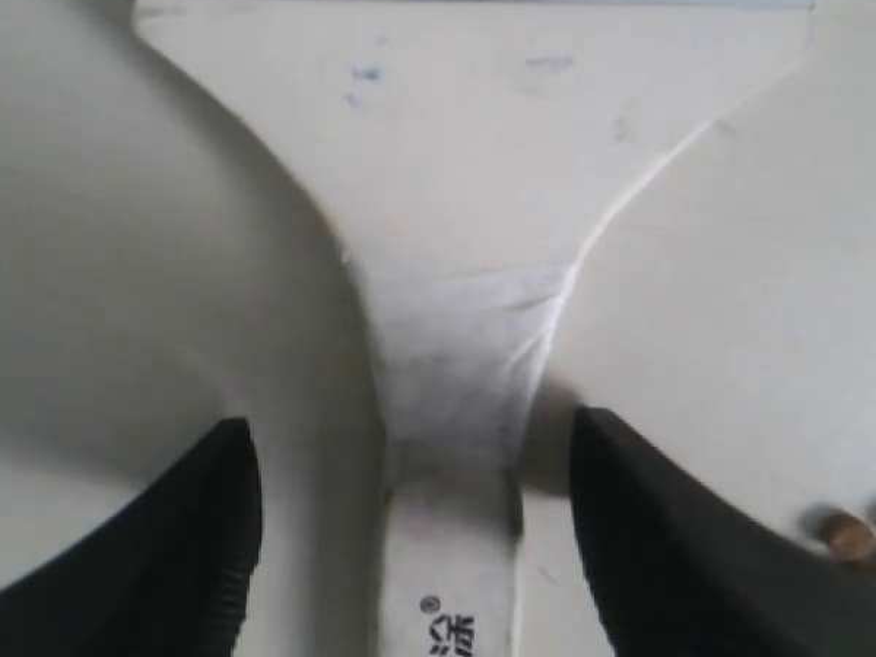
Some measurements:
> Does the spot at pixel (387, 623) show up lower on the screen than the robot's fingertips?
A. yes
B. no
A
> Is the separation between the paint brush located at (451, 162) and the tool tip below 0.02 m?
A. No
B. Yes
A
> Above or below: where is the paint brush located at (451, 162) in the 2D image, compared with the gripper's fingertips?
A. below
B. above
B
